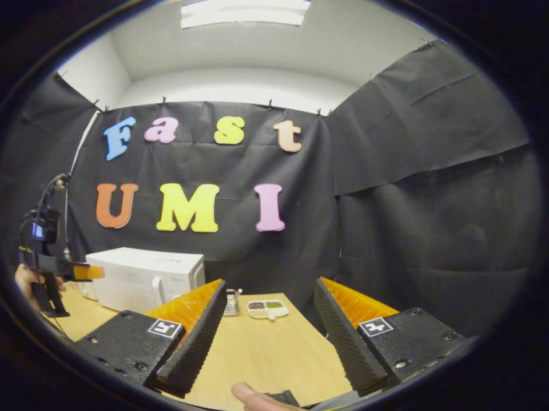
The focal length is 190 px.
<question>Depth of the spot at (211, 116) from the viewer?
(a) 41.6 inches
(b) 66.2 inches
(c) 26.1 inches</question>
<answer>(a) 41.6 inches</answer>
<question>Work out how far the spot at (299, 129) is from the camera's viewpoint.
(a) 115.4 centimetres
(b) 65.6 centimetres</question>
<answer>(a) 115.4 centimetres</answer>
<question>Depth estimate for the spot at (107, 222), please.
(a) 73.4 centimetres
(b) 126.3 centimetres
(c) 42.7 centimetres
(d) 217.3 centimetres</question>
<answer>(a) 73.4 centimetres</answer>
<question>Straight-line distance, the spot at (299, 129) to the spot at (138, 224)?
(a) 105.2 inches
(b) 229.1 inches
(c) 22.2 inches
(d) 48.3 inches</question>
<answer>(d) 48.3 inches</answer>
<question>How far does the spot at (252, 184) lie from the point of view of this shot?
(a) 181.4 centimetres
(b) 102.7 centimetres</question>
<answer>(b) 102.7 centimetres</answer>
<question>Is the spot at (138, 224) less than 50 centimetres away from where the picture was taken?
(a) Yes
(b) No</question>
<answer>(b) No</answer>
